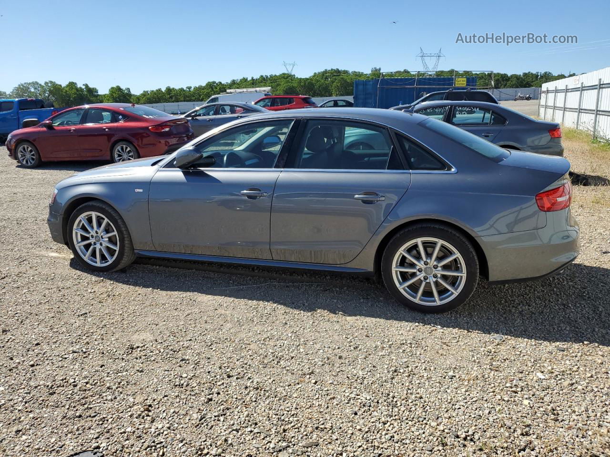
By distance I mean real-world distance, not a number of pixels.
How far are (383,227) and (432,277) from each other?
0.55 m

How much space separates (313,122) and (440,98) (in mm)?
14222

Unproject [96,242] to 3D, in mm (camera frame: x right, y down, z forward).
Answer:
(-2080, 135, 4977)

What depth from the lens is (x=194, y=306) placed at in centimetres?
421

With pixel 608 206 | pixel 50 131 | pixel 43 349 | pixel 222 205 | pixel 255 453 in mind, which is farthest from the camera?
pixel 50 131

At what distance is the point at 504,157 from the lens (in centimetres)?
412

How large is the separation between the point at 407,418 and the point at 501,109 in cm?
765

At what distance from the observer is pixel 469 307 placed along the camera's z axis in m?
4.12

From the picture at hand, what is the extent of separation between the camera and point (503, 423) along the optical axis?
105 inches

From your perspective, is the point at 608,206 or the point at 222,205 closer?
the point at 222,205

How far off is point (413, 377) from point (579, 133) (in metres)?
18.2

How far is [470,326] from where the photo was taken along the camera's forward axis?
3.80m

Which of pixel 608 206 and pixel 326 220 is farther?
pixel 608 206

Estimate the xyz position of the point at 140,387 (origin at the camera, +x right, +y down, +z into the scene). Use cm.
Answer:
(-101, 98, 307)

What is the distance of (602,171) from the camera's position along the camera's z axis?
413 inches

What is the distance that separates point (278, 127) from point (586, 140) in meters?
15.5

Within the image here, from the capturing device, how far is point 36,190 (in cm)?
975

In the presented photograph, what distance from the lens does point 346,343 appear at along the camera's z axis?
356 centimetres

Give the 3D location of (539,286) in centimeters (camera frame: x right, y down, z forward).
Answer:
(209, 52, 447)

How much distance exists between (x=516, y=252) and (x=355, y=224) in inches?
48.2

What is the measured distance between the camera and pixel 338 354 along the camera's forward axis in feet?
11.2

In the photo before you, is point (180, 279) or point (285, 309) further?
point (180, 279)

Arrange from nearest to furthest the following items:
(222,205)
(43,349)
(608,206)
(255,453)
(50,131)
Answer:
(255,453), (43,349), (222,205), (608,206), (50,131)
